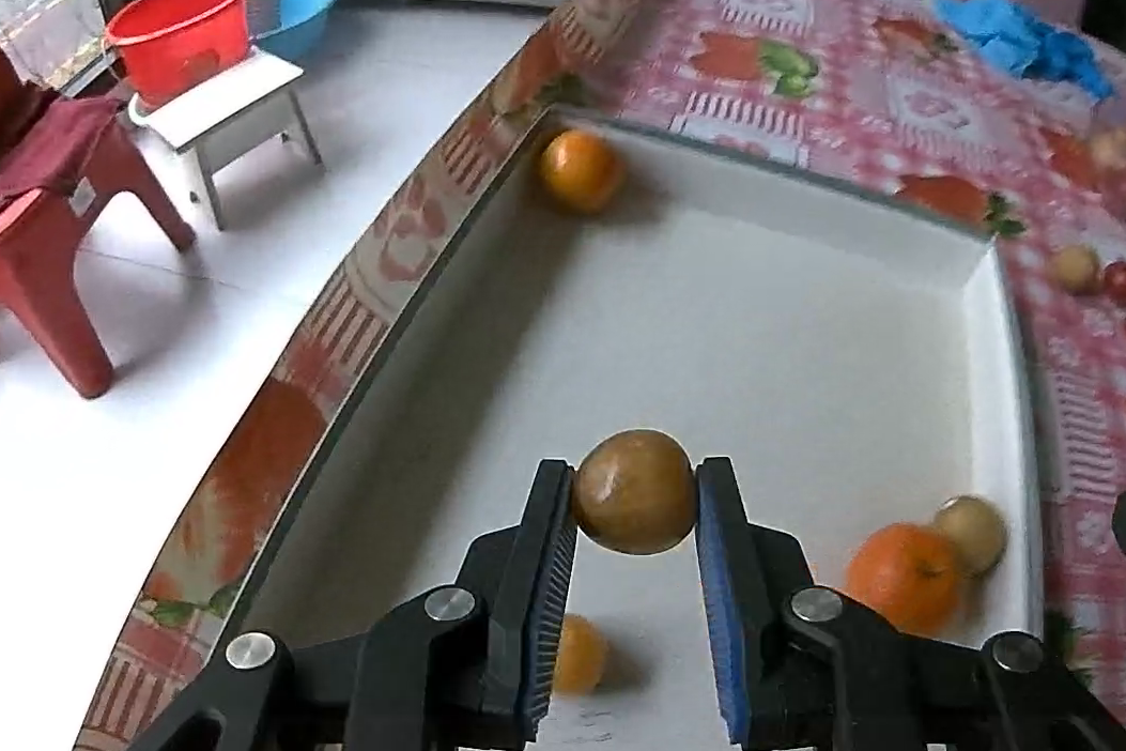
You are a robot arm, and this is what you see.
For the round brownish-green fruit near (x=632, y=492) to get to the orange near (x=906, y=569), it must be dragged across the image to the right.
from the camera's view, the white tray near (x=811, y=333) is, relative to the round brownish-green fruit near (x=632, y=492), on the right.
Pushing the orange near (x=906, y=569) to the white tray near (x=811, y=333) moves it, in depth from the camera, farther
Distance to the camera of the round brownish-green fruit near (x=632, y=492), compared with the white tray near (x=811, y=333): closer.
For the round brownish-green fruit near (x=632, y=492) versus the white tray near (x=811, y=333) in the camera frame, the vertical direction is down.
